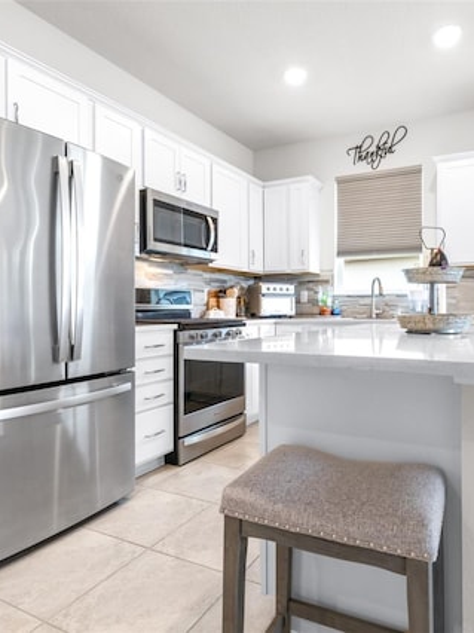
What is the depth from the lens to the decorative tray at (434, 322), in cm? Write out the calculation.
Edge pixels: (398, 324), (471, 324)
Actual size across the line of sight ≈ 24.3 cm
Apparent size = 471 - 398 = 73 px
Focal length ≈ 430 px
Distance from the camera = focal length * actual size / apparent size = 430 * 24.3 / 73 = 143.1 cm
